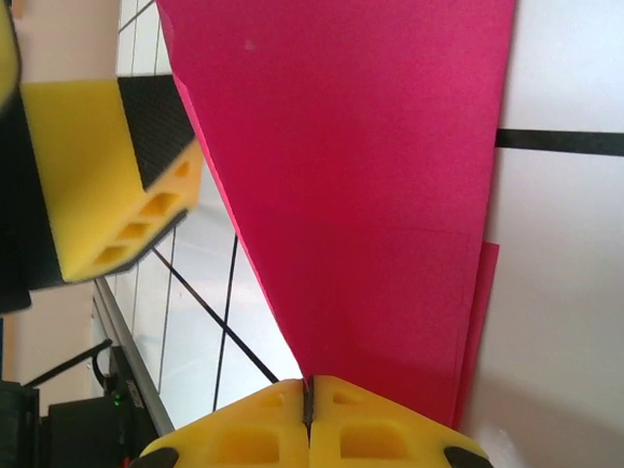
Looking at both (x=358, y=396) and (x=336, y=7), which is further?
(x=336, y=7)

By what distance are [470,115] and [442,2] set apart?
0.03 meters

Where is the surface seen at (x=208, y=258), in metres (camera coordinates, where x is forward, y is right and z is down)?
(0.237, -0.058, 0.014)

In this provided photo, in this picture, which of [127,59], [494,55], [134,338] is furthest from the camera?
[127,59]

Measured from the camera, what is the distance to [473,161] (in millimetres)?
95

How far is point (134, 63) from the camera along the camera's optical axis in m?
0.42

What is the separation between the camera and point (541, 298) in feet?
0.28

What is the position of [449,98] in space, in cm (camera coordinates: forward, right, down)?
(9.7, 3.1, -3.0)

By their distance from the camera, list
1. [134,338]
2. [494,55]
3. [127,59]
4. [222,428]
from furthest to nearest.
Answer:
[127,59], [134,338], [494,55], [222,428]

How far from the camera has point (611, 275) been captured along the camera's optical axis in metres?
0.08

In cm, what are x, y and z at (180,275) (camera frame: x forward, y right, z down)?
(27.8, -8.7, 2.8)

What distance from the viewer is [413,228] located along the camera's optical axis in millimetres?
98

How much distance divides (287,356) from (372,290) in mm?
78

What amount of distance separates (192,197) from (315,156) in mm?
40

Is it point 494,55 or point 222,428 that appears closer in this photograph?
point 222,428

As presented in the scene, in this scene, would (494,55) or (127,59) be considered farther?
(127,59)

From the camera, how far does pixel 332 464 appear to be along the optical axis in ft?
0.19

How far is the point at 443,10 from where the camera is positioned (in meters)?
0.10

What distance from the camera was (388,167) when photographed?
0.328ft

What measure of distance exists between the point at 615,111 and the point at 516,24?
30mm

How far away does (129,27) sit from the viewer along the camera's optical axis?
1.479 feet

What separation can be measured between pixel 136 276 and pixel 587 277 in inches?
14.89

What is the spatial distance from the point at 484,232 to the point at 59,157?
0.359 feet
